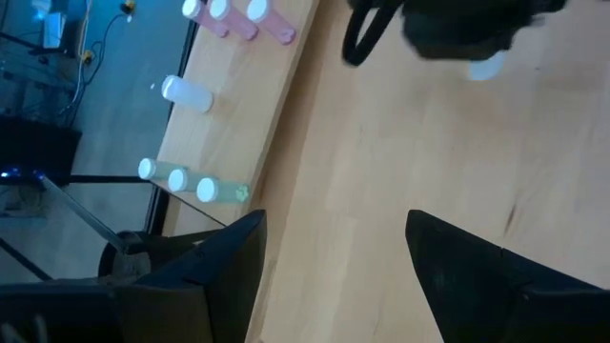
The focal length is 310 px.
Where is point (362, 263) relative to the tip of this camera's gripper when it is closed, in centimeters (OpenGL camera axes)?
(5.2, -8.1, -23.7)

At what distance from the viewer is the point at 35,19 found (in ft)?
9.000

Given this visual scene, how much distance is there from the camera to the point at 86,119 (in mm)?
2487

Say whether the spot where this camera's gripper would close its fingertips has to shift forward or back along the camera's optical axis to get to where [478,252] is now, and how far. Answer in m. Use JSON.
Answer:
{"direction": "back", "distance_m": 0.037}

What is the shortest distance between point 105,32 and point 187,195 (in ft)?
9.202

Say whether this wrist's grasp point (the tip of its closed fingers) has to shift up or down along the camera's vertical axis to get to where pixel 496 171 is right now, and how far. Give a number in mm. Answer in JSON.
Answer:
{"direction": "up", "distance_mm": 22}

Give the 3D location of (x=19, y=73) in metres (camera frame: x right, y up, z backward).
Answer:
(-2.380, 0.830, -2.521)

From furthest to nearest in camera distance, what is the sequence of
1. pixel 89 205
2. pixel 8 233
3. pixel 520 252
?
pixel 8 233 → pixel 89 205 → pixel 520 252

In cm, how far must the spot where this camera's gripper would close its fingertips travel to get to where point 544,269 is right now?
6.0

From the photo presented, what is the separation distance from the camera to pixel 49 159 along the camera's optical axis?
2.380 metres

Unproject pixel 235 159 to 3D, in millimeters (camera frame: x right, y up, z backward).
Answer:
(-93, 19, -400)

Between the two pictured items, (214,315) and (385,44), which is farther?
(385,44)

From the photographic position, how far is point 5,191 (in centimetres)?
245.1

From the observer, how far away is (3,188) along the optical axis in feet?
7.987

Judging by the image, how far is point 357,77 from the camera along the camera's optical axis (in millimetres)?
378

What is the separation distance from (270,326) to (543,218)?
0.326 metres

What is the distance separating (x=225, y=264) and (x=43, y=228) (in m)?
3.403

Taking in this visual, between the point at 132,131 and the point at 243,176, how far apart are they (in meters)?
2.115

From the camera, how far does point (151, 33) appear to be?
218.6 cm

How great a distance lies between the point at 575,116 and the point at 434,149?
11.9 cm

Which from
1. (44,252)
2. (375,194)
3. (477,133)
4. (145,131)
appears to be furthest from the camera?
(44,252)

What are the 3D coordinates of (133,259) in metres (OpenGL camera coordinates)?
(-0.232, -0.114, -0.408)

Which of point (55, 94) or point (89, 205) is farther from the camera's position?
point (55, 94)

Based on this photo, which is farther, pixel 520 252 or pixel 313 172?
pixel 313 172

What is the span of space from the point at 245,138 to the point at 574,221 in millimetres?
348

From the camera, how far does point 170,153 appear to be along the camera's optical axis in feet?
1.525

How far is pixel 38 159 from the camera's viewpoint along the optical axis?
232.9 cm
